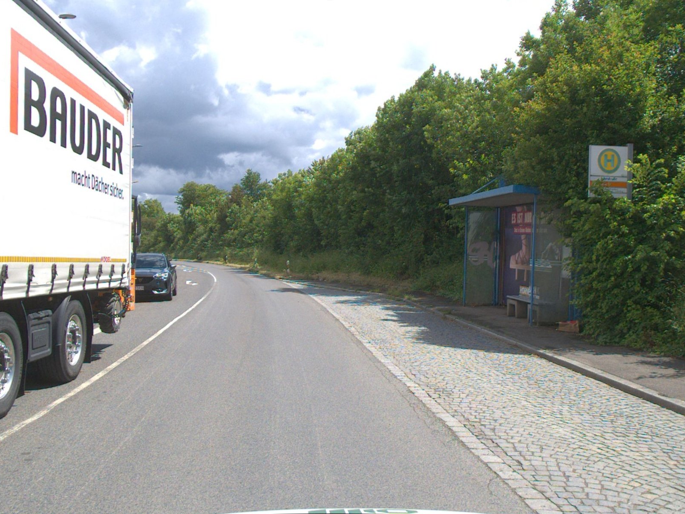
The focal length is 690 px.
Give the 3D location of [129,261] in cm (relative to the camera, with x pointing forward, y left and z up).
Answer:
(1039, 322, -7)

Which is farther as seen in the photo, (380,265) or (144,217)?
(380,265)

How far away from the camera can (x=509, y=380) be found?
882cm

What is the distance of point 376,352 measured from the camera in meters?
10.9

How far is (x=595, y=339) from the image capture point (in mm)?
12139

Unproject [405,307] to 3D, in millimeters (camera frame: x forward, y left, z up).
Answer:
(19643, -1780, -1375)

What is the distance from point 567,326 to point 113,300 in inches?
344

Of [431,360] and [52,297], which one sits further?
[431,360]

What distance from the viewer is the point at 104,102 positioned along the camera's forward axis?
29.9ft

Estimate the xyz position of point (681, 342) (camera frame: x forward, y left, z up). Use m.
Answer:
(11.20, -5.43, -1.30)

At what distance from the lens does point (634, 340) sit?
1181cm

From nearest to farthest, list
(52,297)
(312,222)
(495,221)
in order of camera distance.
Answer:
(52,297), (495,221), (312,222)

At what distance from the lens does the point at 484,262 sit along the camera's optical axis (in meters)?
19.5

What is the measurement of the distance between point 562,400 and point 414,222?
858 inches

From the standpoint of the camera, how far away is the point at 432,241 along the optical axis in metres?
29.1

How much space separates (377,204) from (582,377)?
2155 centimetres

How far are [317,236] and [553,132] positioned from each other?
35.3 m

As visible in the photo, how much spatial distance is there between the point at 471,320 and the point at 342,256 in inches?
980

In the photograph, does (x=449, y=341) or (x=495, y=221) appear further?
(x=495, y=221)

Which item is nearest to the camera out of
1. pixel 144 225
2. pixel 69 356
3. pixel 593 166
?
pixel 69 356

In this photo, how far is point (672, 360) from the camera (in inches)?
401

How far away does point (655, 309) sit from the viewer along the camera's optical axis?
11.8 m

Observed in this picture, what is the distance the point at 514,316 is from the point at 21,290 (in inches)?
484
